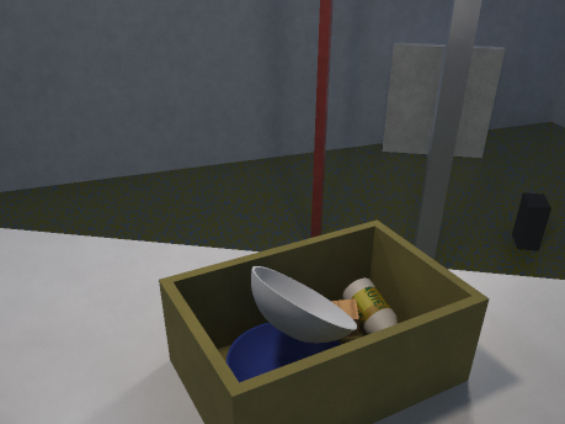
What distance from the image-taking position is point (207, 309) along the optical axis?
25.64 inches

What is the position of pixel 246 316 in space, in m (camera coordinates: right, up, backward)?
(-0.044, -0.131, -0.686)

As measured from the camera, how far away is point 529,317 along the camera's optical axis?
29.53 inches

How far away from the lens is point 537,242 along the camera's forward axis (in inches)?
101.48

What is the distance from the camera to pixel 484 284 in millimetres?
821

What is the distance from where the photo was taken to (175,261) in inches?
34.26

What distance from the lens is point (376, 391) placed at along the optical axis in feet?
1.836

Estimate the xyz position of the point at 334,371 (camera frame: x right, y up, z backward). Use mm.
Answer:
(49, -151, -512)

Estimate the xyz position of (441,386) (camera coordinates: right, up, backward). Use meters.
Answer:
(0.182, -0.199, -0.618)

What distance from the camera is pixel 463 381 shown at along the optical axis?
2.093ft

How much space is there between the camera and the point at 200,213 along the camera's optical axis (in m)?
2.910

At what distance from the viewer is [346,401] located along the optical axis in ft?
1.779
